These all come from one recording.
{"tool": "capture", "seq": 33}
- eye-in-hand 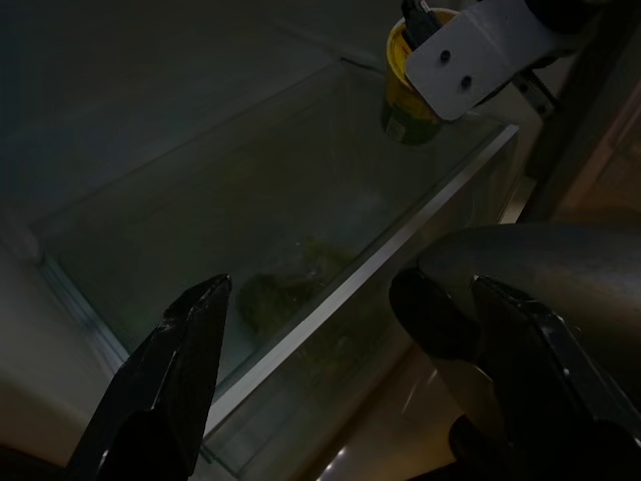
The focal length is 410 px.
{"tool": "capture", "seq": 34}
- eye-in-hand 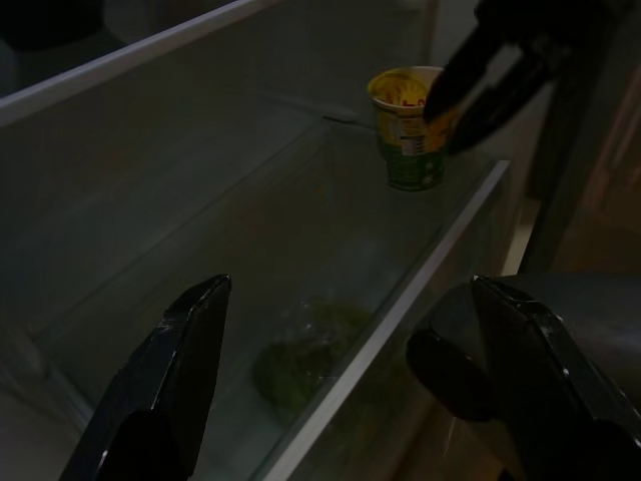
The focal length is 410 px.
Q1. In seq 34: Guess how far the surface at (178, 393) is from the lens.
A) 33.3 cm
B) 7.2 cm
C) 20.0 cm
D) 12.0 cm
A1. B)

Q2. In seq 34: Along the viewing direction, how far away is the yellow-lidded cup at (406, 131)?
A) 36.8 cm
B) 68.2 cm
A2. A)

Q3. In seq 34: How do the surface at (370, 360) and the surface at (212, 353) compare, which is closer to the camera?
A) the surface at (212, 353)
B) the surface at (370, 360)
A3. A)

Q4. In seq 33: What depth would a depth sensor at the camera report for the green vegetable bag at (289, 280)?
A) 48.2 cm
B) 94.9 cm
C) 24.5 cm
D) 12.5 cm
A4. A)

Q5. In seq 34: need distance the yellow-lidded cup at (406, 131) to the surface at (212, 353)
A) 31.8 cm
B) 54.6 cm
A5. A)

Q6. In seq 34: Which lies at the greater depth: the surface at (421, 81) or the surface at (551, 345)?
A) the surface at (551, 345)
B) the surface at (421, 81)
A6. B)

